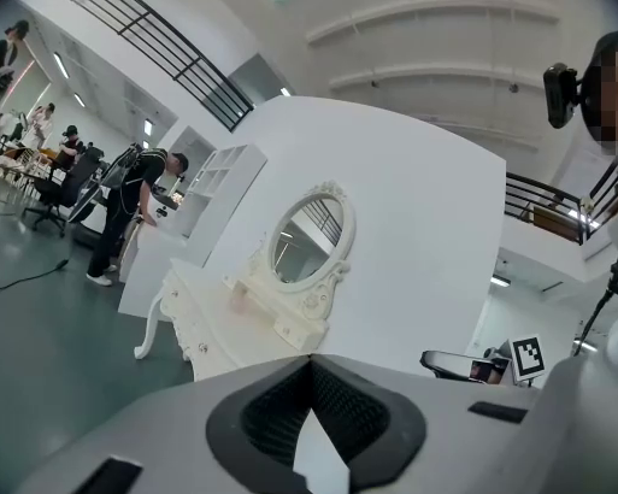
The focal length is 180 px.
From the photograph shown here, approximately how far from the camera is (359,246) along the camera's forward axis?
87.7 cm

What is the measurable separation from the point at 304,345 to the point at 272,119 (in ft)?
9.44

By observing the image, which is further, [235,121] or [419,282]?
[235,121]

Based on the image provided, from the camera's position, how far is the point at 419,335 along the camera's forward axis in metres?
0.58

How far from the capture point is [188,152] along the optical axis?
10.369 ft

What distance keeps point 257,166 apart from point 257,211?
0.59 meters

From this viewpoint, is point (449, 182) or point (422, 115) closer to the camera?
point (449, 182)

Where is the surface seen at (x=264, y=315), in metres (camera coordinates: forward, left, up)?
(0.833, 0.218, -0.329)

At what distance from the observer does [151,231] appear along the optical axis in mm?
1222

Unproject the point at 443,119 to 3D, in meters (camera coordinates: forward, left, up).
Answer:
(2.776, -2.693, 2.632)

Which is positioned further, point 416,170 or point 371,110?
point 371,110

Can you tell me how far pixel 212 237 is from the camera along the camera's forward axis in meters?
1.61

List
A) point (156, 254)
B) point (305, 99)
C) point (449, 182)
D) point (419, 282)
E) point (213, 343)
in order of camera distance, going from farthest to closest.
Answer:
point (305, 99)
point (156, 254)
point (449, 182)
point (419, 282)
point (213, 343)

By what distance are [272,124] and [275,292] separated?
7.722ft

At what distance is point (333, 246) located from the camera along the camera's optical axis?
0.95 m

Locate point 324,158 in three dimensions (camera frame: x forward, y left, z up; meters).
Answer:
(1.317, -0.117, 0.677)

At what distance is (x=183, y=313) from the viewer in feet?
2.23

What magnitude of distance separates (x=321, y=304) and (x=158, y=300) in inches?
37.86

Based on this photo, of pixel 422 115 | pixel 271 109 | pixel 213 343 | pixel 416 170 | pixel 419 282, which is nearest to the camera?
pixel 213 343

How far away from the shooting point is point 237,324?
0.64 meters

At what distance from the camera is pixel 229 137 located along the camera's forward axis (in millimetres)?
3241

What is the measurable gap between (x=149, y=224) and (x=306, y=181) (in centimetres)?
147.2

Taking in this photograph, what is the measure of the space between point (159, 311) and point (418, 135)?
1.97 metres
